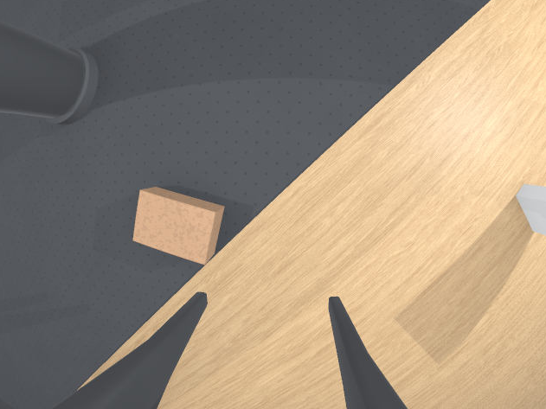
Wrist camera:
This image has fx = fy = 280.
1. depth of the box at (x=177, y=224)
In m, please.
0.232 m.
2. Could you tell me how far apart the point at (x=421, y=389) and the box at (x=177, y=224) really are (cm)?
Somewhere around 165.3 cm.
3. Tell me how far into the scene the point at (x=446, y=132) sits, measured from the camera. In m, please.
Depth: 0.996 m.
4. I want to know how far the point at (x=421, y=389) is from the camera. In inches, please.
That's 46.6 in.
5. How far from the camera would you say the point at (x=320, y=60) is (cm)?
Roughly 23.7 cm from the viewpoint.
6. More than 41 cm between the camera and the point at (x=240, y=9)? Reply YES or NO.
NO.
